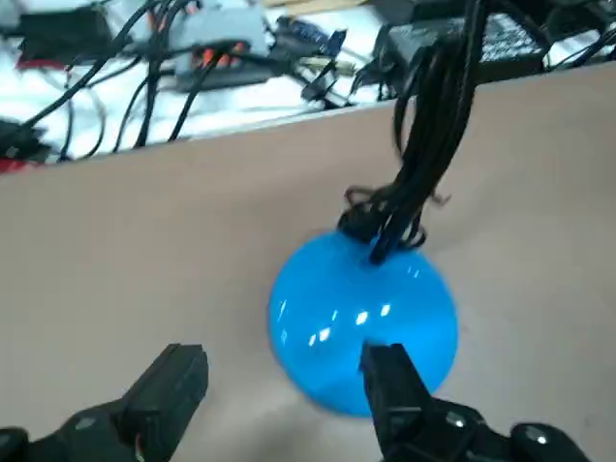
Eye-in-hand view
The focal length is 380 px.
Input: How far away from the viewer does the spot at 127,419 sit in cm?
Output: 9.5 cm.
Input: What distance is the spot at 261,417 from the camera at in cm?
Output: 23.9 cm.
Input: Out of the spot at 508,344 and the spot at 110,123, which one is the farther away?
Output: The spot at 110,123.
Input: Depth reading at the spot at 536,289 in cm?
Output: 30.6 cm.
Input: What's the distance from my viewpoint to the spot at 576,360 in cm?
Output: 28.0 cm.
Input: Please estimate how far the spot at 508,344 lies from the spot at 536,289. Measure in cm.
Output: 5.9 cm.
